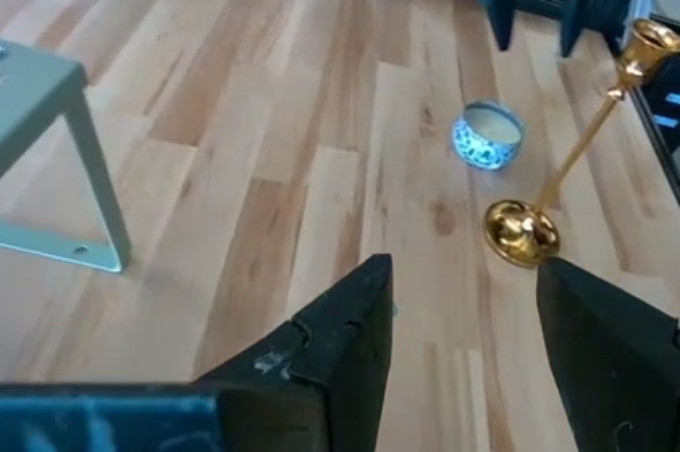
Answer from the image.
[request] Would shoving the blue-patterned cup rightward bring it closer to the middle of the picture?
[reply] no
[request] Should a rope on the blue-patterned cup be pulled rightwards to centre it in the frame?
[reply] no
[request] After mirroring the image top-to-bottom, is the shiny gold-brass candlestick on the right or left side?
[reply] right
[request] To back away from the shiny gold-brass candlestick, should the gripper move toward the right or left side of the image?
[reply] left
